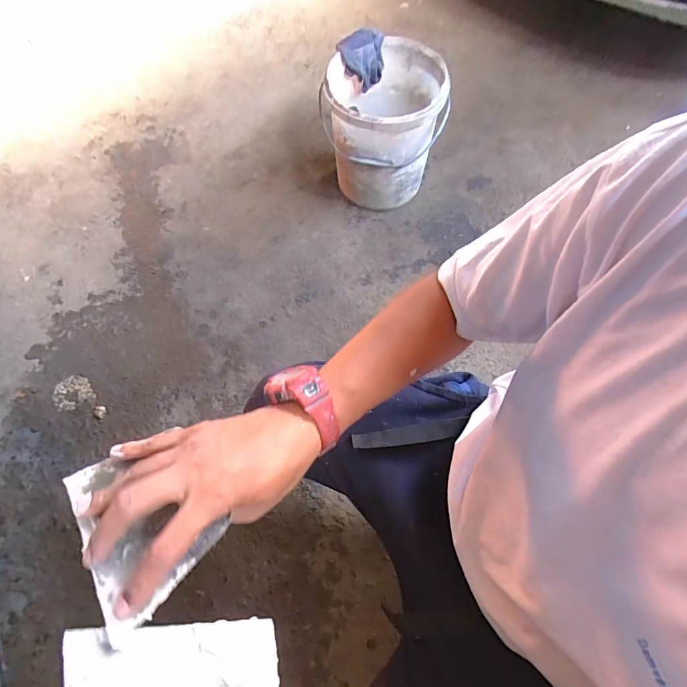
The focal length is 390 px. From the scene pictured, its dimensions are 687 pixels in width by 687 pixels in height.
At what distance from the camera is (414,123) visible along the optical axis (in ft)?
2.912

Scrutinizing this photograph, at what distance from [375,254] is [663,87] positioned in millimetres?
1142

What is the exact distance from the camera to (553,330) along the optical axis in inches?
11.66

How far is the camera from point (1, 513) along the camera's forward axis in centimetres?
83.1

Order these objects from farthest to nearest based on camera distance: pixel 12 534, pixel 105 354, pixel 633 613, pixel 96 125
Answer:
pixel 96 125 > pixel 105 354 > pixel 12 534 > pixel 633 613

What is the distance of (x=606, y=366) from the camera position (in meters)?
0.260

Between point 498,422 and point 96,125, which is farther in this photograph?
point 96,125

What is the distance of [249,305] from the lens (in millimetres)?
1035

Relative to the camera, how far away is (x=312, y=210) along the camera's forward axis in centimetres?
114.6

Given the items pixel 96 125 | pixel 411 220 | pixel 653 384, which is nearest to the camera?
pixel 653 384

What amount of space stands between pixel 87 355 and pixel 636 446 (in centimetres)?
111.0

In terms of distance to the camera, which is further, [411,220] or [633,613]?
[411,220]

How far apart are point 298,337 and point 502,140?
3.060ft

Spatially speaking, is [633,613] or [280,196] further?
[280,196]

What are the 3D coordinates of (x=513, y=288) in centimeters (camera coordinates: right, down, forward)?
(14.0, -4.5, 32.2)

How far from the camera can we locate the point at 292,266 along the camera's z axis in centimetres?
109.2

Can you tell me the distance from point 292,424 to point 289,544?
1.908ft

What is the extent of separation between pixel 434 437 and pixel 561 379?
248 mm

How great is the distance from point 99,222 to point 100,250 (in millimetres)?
106

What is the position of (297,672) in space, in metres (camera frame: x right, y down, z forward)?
(-0.084, 0.597, 0.709)

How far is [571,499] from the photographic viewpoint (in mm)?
285

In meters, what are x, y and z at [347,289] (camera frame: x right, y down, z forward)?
(0.012, -0.145, 1.053)

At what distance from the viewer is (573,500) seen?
283 mm
